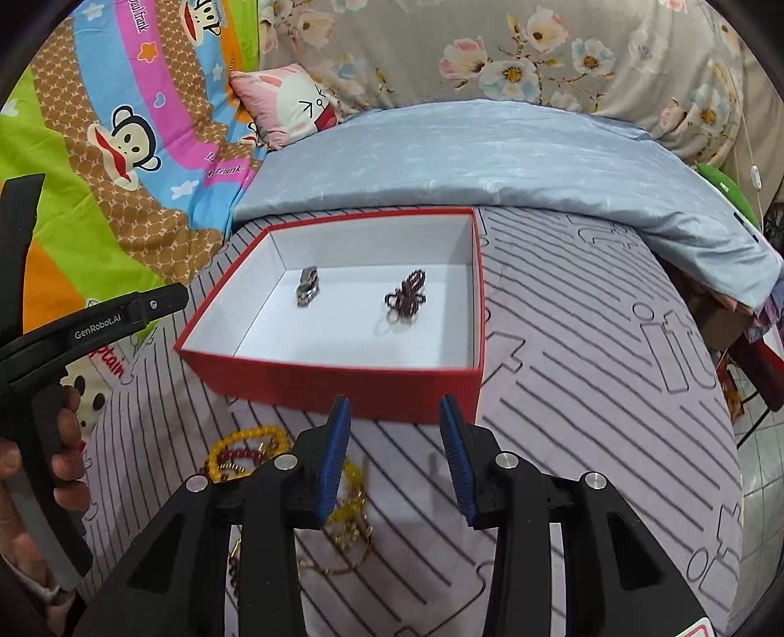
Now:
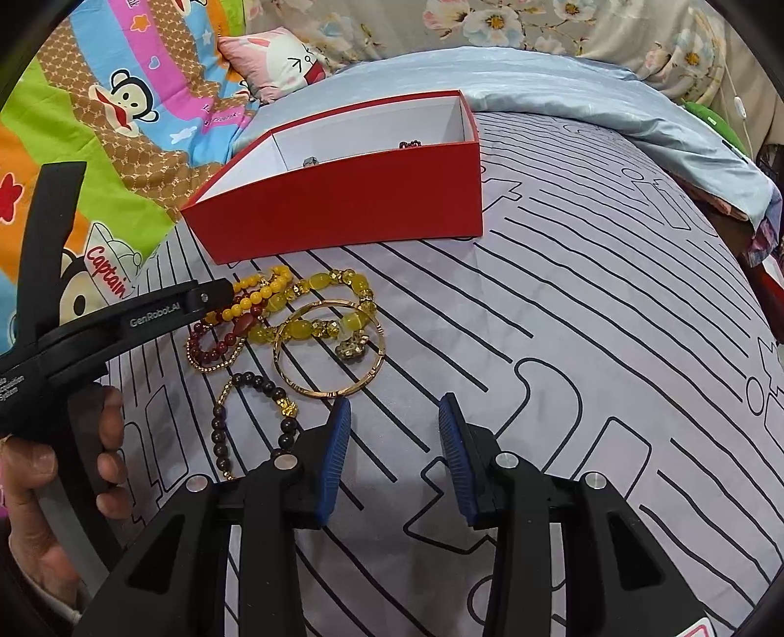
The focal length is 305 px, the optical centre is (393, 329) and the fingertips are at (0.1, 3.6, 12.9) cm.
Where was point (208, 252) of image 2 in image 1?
[204, 380]
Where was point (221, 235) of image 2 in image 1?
[218, 380]
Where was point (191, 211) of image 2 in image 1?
[184, 353]
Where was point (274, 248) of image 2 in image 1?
[271, 402]
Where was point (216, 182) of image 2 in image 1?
[209, 305]
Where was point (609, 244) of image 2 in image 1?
[600, 435]
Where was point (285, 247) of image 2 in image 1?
[282, 404]
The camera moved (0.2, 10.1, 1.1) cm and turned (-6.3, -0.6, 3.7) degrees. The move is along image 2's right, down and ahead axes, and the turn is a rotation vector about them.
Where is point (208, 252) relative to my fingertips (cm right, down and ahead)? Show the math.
Match in image 1: (204, 380)
Lens distortion: too large to triangulate
Depth by eye ≈ 22.5 cm
Right of the camera ≈ -16.2 cm
Down from the camera ≈ -6.8 cm
From the fingertips = (right, down, depth) - fingertips = (-16.2, -6.8, 22.5) - (0.1, 3.6, 12.9) = (-16.3, -10.4, 9.6) cm
Is that point where the fingertips would close? no
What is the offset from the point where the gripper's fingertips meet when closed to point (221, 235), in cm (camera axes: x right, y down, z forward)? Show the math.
Match in image 1: (218, 380)
Lens distortion: too large to triangulate
Depth by eye ≈ 20.8 cm
Right of the camera ≈ -13.8 cm
Down from the camera ≈ -7.5 cm
From the fingertips = (right, down, depth) - fingertips = (-13.8, -7.5, 20.8) - (0.1, 3.6, 12.9) = (-13.9, -11.1, 7.9) cm
Is that point where the fingertips would close? no
